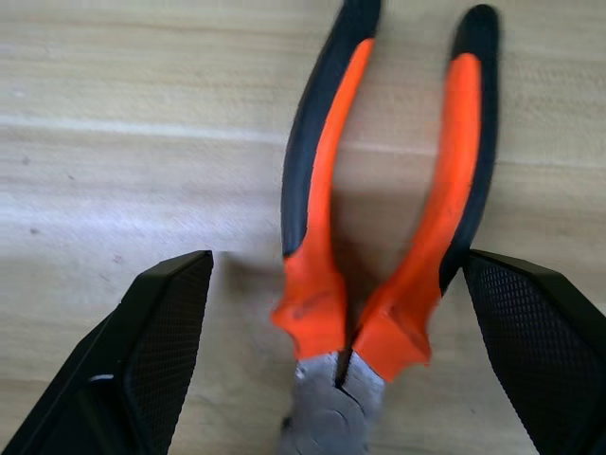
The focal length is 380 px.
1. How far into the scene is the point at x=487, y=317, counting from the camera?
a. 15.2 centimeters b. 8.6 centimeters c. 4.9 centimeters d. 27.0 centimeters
b
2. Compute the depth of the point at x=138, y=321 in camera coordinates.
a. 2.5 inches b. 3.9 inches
a
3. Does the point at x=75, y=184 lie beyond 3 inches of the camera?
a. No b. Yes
b
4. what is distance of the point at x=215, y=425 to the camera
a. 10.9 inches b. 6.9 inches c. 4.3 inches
c
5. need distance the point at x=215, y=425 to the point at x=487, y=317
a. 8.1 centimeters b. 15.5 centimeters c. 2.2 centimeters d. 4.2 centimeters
a
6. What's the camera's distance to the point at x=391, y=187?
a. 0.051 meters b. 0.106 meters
b
